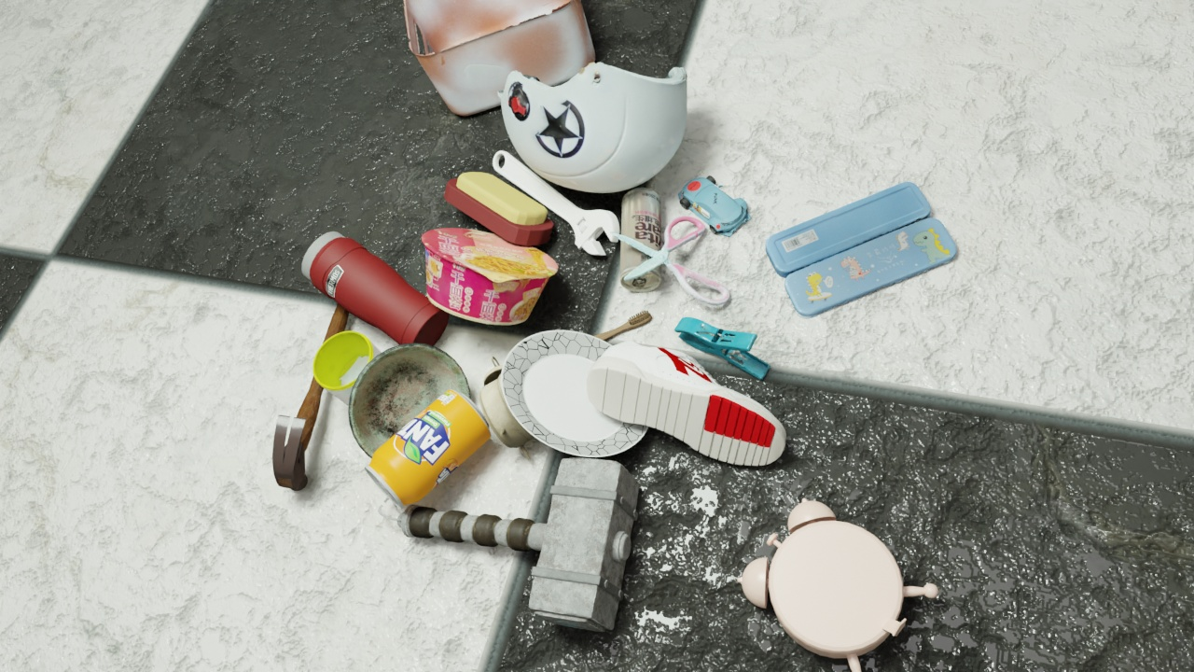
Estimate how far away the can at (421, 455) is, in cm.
102.9
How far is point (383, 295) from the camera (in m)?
1.132
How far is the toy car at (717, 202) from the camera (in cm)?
115.2
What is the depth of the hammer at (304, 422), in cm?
115.5
